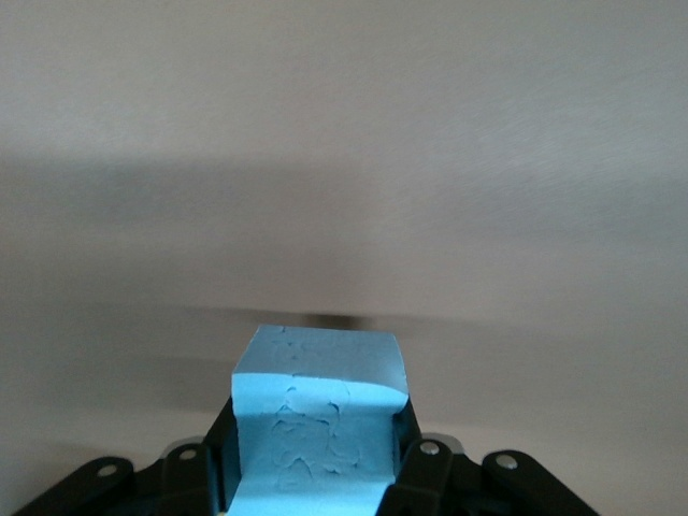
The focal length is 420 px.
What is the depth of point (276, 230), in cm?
21.0
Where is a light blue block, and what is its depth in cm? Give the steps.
Pixel: (318, 395)
Endpoints: (238, 420), (391, 424)
Apparent size = √((391 − 238)² + (424 − 420)²) = 153 px
True size ≈ 5.1 cm
Depth = focal length × true size / apparent size = 420 × 5.1 / 153 = 14.0 cm
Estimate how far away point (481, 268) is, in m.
0.212
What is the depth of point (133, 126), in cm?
20.1
